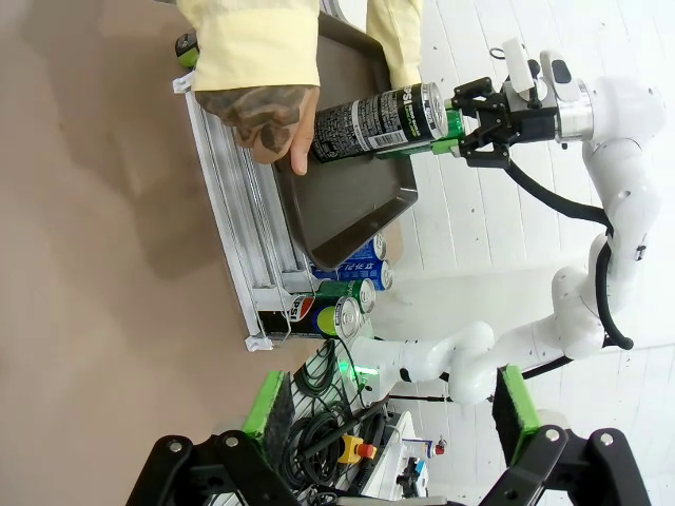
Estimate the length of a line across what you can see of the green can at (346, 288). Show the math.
Real span ≈ 7.8 cm
Edges: (324, 280), (374, 299)
Span in the image = √((374 − 324)² + (299 − 280)²) = 53 px
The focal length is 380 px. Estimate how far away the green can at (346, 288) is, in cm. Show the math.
Depth = focal length × real span ÷ span in the image = 380 × 7.8 ÷ 53 = 55.9 cm
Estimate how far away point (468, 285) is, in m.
1.95
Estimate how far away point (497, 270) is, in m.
1.87
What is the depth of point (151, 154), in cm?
39.6
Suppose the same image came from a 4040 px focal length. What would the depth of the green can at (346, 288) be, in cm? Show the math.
Depth = focal length × real span ÷ span in the image = 4040 × 7.8 ÷ 53 = 594.6 cm
